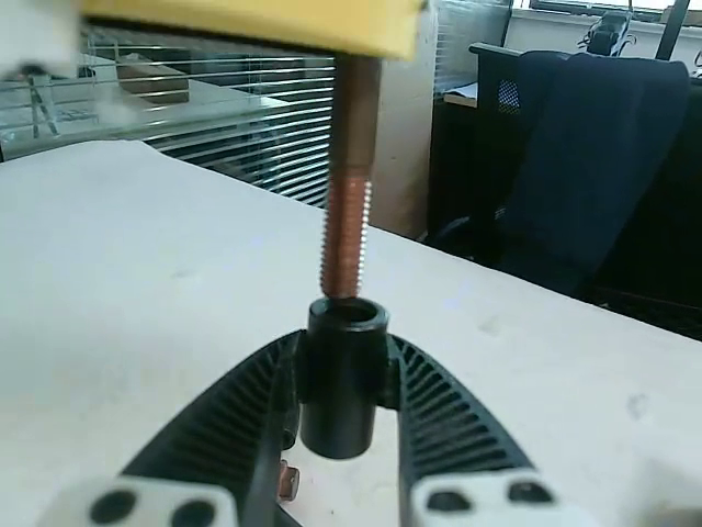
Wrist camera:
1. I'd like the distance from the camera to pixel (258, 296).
Around 0.399 meters
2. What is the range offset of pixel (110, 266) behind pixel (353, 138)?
Around 0.309 meters
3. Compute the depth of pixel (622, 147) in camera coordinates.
Around 0.457 meters
